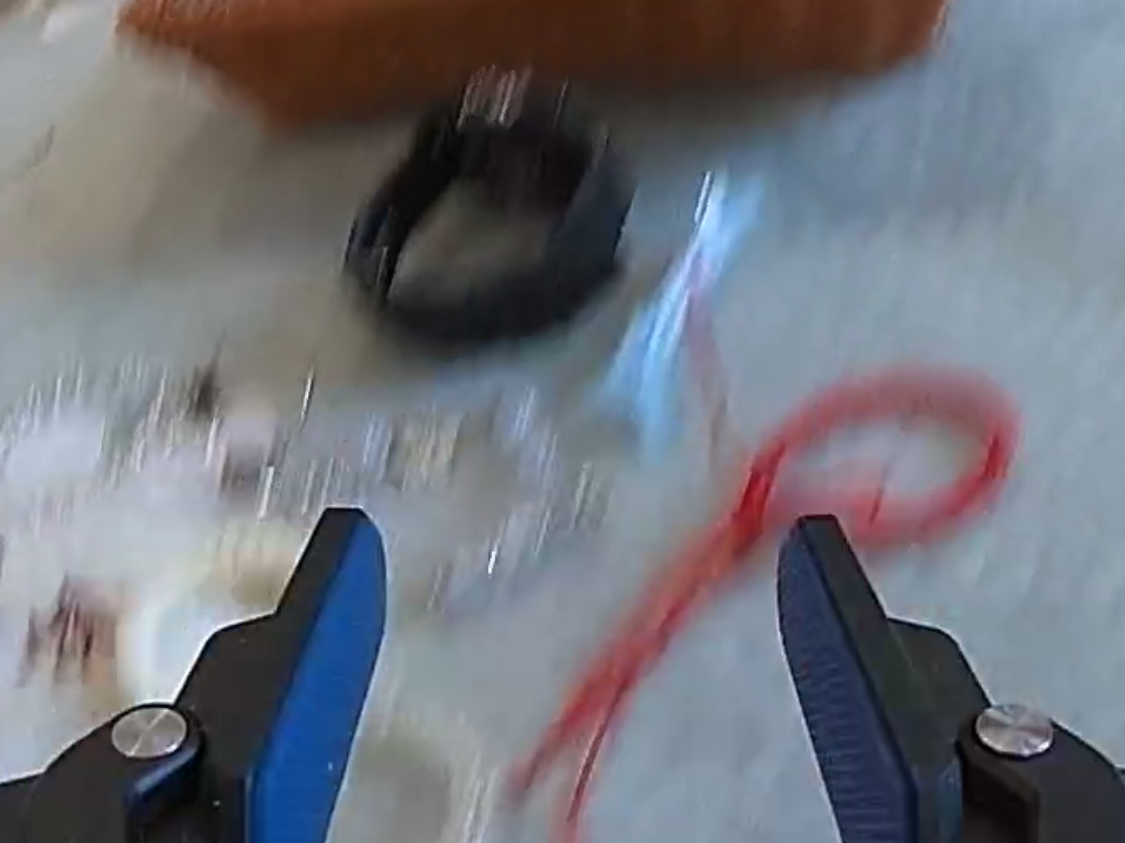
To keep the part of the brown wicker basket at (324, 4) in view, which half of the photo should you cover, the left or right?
right

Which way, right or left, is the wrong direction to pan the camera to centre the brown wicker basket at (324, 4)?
right

